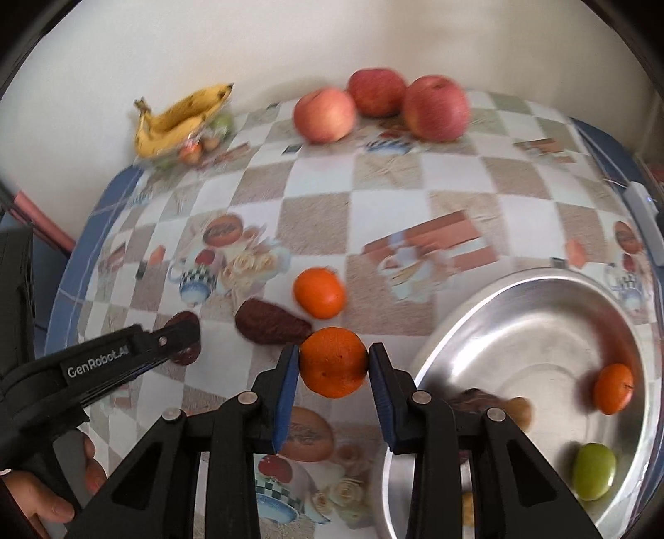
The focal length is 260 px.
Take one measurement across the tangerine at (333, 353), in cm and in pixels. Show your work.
Actual span ≈ 3.3 cm
Edge pixels: (333, 326), (333, 398)
Span in the image = 398 - 326 = 72 px
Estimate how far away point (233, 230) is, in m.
0.227
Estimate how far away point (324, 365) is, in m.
0.107
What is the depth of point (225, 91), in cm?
25.4
